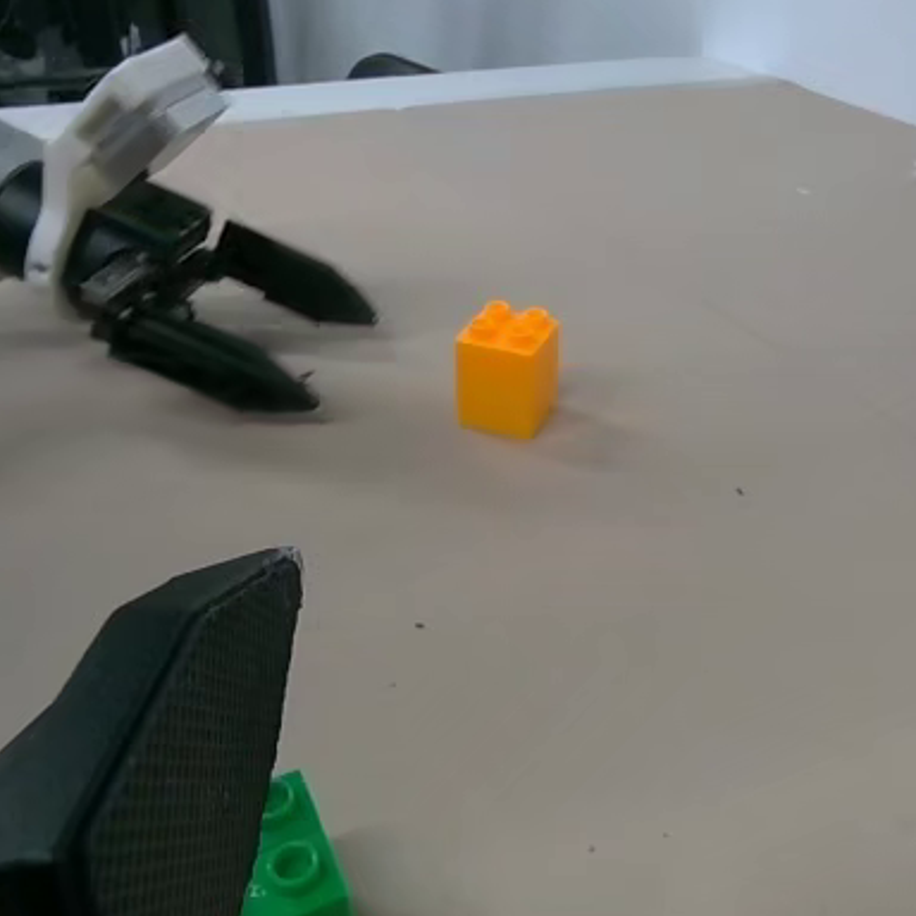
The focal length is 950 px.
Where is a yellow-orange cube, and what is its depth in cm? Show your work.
Pixel: (509, 351)
Endpoints: (506, 304), (506, 435)
Size in the image = 435 - 304 = 131 px
Actual size ≈ 4.8 cm
Distance from the camera = focal length × actual size / size in the image = 950 × 4.8 / 131 = 34.8 cm
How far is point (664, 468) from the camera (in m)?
0.336
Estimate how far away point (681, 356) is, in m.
0.406
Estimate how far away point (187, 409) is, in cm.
35.4
